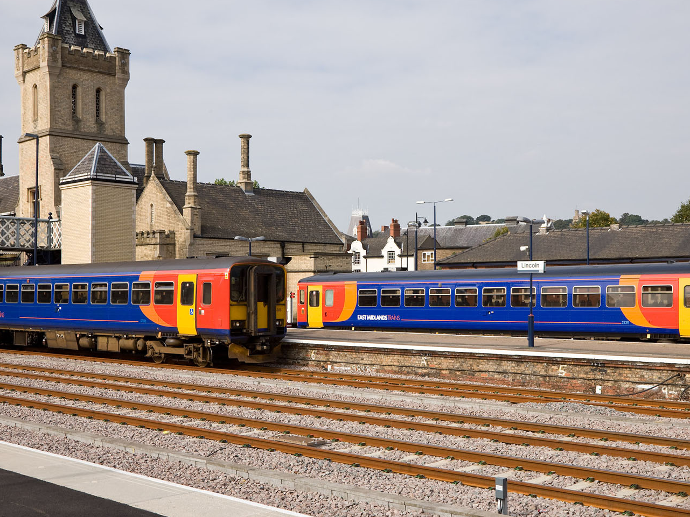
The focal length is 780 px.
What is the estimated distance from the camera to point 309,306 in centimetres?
3612

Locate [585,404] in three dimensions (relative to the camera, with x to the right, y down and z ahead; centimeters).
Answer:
(509, 310, 1645)

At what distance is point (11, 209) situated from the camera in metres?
67.0

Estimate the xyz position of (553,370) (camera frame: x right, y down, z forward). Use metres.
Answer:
(5.32, 2.86, 19.83)

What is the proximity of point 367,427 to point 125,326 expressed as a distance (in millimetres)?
13389

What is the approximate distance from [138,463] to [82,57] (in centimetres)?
5616

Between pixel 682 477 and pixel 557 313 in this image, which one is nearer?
pixel 682 477

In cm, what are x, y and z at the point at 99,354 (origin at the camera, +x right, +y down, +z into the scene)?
(-903, 355, 2916)

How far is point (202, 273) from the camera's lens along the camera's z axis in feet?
76.0

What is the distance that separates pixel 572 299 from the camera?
2677cm

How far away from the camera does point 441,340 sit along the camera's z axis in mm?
26477

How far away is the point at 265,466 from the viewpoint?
11.2 metres

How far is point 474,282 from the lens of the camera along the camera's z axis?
29.2 m

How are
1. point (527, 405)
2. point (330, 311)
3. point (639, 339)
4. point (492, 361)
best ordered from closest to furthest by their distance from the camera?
1. point (527, 405)
2. point (492, 361)
3. point (639, 339)
4. point (330, 311)

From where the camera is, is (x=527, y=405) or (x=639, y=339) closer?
(x=527, y=405)

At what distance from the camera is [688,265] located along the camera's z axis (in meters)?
24.6

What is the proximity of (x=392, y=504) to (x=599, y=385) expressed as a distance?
1155 centimetres

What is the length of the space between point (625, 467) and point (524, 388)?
26.1 ft

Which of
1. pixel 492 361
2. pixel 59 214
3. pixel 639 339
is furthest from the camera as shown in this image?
pixel 59 214

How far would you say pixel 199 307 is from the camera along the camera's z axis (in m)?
23.0

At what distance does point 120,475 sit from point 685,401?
523 inches

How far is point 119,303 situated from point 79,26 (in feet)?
146

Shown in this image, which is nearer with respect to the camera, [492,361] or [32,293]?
[492,361]
